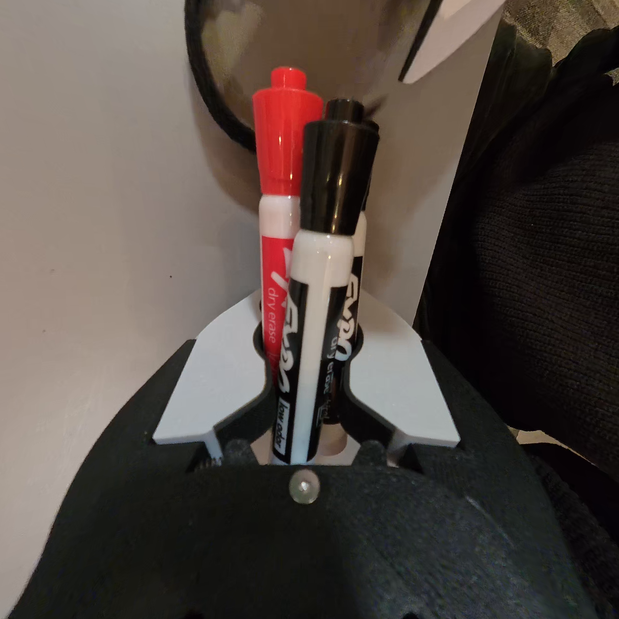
Determine whether the spot at pixel (610, 447) is positioned at a distance of less than 30 centimeters from the camera. Answer yes or no. Yes
what is distance between the spot at pixel (610, 447) and the spot at pixel (199, 7)
Use centimetres. Roughly 33.4 centimeters
Next, the distance between the spot at pixel (2, 221) and the spot at pixel (298, 309). Use centimetres. Roughly 11.8 centimeters
